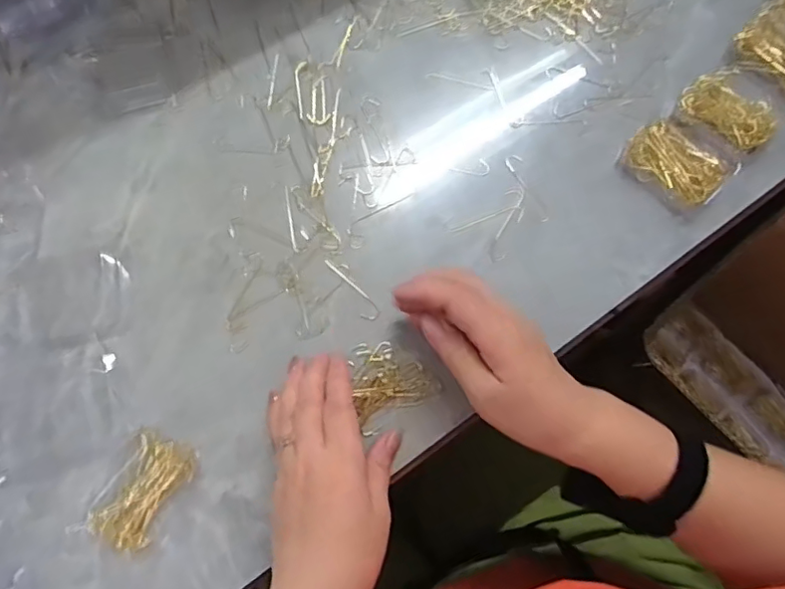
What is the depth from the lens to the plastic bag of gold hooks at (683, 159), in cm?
45.7
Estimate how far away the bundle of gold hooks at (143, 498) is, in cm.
37.4
